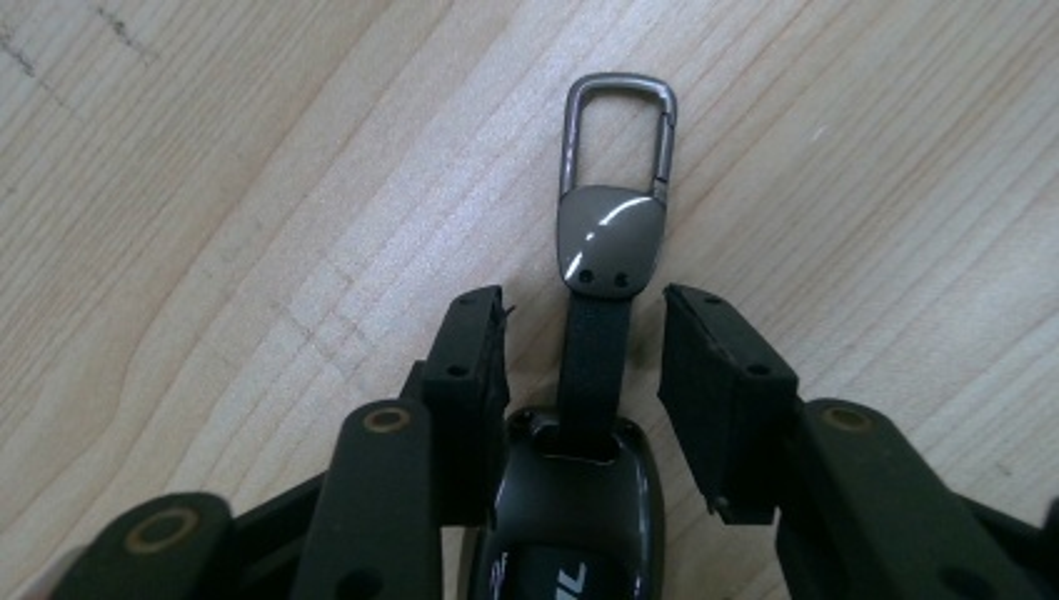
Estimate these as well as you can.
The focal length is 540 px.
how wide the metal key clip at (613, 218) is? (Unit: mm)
21
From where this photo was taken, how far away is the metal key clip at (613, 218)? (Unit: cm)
10.3
